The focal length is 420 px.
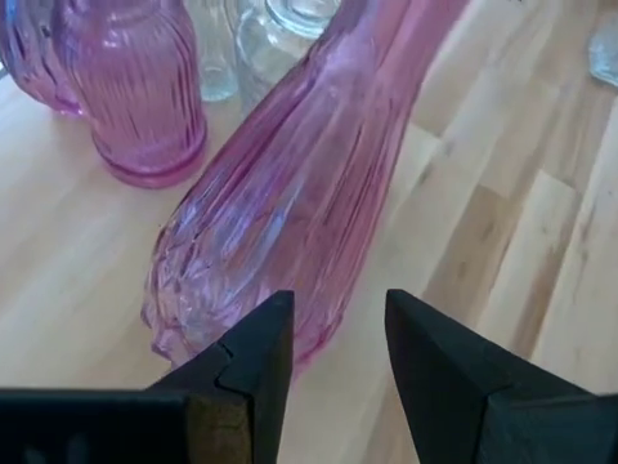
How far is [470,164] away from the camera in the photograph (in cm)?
35.5

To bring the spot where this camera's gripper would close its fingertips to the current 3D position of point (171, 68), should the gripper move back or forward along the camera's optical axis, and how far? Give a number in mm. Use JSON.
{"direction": "forward", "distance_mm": 82}

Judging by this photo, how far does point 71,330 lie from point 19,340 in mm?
24

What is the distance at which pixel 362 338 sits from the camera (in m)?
0.279

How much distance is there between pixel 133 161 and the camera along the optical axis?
0.227m

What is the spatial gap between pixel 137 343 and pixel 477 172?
29.0 centimetres

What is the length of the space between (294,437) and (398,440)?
0.215 feet

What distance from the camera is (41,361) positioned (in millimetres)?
203

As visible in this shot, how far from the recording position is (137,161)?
22.7 cm

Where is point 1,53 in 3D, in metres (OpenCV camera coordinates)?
(-0.158, -0.092, 0.212)

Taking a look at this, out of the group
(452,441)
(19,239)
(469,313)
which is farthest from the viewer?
(469,313)

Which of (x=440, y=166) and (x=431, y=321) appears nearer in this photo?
(x=431, y=321)

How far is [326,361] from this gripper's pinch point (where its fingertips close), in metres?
0.172

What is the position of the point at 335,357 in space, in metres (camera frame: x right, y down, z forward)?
(0.017, 0.082, 0.271)

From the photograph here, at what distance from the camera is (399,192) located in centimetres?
33.1

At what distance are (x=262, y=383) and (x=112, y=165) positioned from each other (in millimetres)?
209

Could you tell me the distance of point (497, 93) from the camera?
0.395 meters

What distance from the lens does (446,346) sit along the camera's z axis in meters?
0.074

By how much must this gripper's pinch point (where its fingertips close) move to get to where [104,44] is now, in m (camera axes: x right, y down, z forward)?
(-0.093, -0.097, 0.060)

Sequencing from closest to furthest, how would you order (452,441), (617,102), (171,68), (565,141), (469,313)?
(452,441)
(171,68)
(469,313)
(565,141)
(617,102)

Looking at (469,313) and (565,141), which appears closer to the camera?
(469,313)

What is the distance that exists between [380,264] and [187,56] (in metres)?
0.187

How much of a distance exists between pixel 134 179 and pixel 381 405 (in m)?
0.205

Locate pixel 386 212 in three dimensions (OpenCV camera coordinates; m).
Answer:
(0.060, -0.015, 0.322)

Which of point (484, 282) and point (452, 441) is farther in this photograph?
point (484, 282)

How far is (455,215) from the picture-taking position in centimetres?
33.1

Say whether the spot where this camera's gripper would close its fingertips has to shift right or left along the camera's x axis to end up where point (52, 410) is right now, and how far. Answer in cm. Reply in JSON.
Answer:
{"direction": "left", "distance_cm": 3.1}
